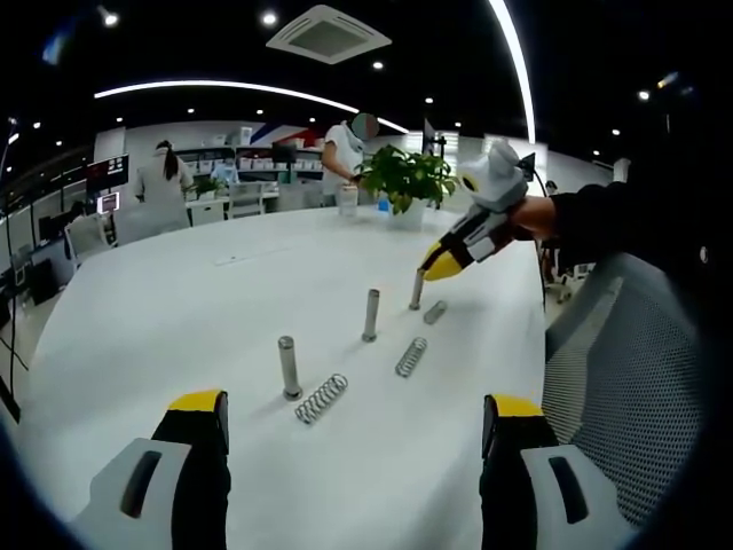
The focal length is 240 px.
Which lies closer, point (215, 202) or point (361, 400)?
point (361, 400)

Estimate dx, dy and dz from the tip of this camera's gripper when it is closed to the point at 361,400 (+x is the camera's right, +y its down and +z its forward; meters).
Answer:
(-0.004, 0.039, 0.070)

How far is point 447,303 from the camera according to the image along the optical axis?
361 mm

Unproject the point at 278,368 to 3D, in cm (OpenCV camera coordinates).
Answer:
(-7.9, 8.1, 21.2)

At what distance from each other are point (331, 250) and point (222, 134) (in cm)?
563.5

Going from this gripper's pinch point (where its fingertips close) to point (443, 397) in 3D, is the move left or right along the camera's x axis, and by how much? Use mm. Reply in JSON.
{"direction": "right", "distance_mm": 69}

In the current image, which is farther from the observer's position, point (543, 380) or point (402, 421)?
point (543, 380)

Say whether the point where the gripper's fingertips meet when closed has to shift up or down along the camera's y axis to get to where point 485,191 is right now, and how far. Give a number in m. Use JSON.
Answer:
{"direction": "up", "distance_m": 0.167}

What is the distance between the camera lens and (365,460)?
13.4 centimetres

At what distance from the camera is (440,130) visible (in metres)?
4.51

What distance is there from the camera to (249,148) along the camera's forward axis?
166.64 inches

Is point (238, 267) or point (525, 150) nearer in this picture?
point (238, 267)

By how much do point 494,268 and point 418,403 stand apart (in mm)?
487

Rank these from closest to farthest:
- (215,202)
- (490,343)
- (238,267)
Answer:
(490,343) → (238,267) → (215,202)

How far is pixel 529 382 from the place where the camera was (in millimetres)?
198

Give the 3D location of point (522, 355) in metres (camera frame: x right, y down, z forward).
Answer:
(0.196, 0.088, 0.239)

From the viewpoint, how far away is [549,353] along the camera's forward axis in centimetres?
27.4

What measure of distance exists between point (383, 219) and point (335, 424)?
1.03 metres

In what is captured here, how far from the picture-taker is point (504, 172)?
0.22 m

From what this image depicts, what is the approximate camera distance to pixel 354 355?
0.24 meters

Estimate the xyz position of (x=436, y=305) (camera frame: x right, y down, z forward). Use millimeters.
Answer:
(111, 32, 348)

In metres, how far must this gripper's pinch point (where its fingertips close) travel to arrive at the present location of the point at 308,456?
0.07

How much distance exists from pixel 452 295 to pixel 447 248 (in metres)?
0.11

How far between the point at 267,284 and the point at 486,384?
1.129 ft

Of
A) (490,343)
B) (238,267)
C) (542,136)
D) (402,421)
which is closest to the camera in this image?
(402,421)

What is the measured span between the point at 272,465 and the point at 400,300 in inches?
11.18

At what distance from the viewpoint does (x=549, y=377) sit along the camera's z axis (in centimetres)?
22.6
